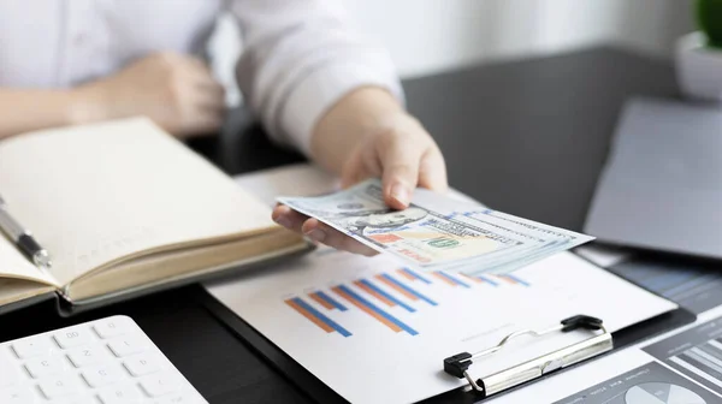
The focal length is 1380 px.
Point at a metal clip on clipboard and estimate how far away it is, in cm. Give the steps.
Pixel: (536, 363)
Endpoints: (448, 373), (610, 333)
Size in the image = √((610 - 448)² + (373 - 333)²) = 167 px
Physical size ≈ 7.5 cm
Distance = focal length × physical size / size in the image = 1380 × 7.5 / 167 = 62.0 cm
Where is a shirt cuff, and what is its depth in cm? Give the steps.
Pixel: (327, 96)
Endpoints: (277, 131), (390, 67)
Size in the image = √((390 - 277)² + (131 - 67)²) = 130 px
Physical size ≈ 8.4 cm
Distance = focal length × physical size / size in the image = 1380 × 8.4 / 130 = 89.2 cm
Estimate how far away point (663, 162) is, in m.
0.876
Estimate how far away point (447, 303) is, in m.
0.682
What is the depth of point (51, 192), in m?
0.737
